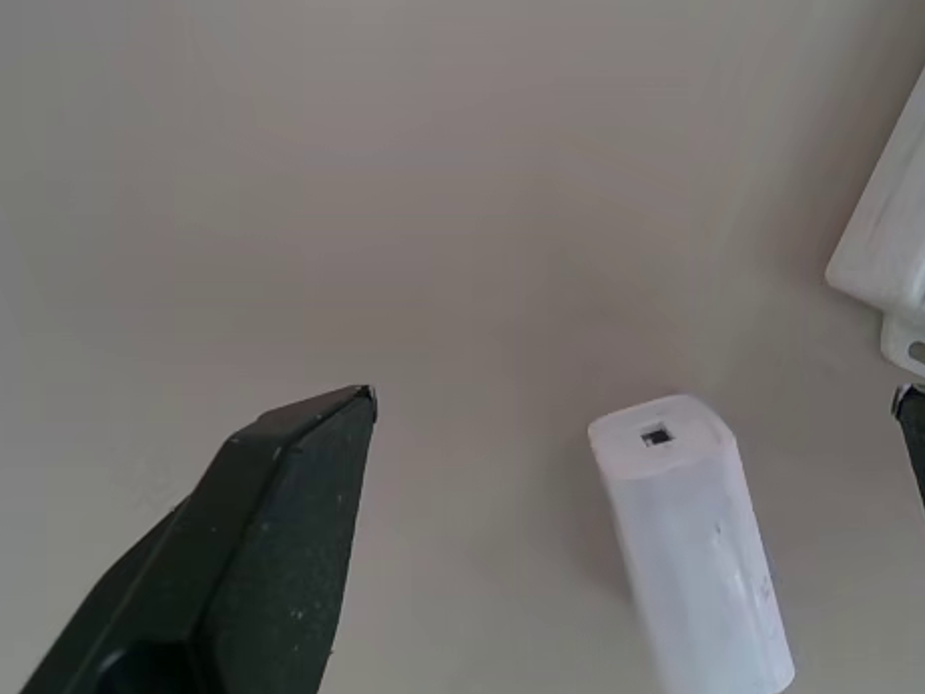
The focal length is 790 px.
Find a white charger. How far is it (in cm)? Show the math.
Position in the image: (689, 554)
Endpoints: (631, 582), (763, 544)
Span in pixels = √((763 - 631)² + (582 - 544)²) = 137 px
True span ≈ 2.5 cm
Depth = focal length · true span / span in pixels = 790 · 2.5 / 137 = 14.4 cm
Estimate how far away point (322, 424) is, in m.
0.085
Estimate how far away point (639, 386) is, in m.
0.165
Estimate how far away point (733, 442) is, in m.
0.140
